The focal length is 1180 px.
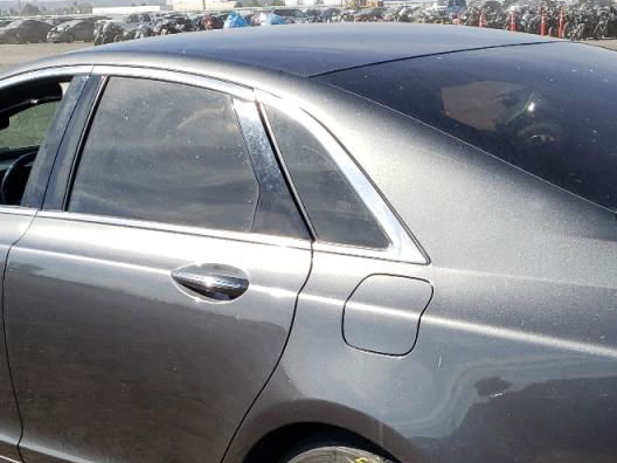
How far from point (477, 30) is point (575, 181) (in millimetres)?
1468

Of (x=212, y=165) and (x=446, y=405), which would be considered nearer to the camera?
(x=446, y=405)

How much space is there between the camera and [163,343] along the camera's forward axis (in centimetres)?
326

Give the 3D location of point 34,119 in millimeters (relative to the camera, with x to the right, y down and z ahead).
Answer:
(-968, -388, 4388)

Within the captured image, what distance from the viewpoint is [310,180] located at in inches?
121

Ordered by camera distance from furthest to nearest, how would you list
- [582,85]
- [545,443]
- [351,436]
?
[582,85] > [351,436] > [545,443]

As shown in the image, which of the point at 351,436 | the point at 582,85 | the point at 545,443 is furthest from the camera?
the point at 582,85

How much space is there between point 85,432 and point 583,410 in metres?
1.76

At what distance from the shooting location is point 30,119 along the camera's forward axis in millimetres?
4511

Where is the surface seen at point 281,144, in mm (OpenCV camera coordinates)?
(-69, -227, 3193)

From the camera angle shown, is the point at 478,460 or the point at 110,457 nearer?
the point at 478,460

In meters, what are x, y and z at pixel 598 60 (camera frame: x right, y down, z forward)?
(0.91, -0.53, 3.72)

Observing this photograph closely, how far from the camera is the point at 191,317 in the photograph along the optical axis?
319cm

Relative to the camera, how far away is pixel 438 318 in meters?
2.63

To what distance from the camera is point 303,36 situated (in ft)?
12.7

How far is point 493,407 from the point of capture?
2.48m

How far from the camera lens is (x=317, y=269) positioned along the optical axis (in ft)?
9.65

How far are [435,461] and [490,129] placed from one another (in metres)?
0.86

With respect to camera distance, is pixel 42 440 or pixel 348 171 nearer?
pixel 348 171

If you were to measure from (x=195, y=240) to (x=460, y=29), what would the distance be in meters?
1.31

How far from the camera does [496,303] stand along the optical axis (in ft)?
8.39

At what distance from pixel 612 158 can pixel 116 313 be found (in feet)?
4.80

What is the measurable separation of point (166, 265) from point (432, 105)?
2.83 ft
